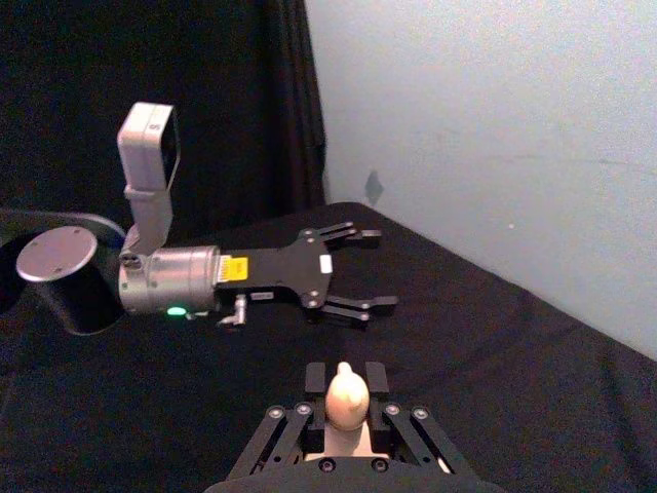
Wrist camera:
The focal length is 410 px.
What depth does the camera see the surface at column 392, row 218 at in mm? No need to be exact. Number only.
763
How far apart, point to point, are the surface at column 571, row 418 and the surface at column 392, row 218 in mm? No need to be exact. Number only.
477
I'm checking: the surface at column 492, row 342 further than 900 millimetres from the camera?
no
How much distance separates the camera from the surface at column 470, row 35 in mm? No need to be exact. Number only.
490
How far is it from the surface at column 492, row 342 over to the surface at column 470, row 35 in mm? No need to be exact. Number only.
366
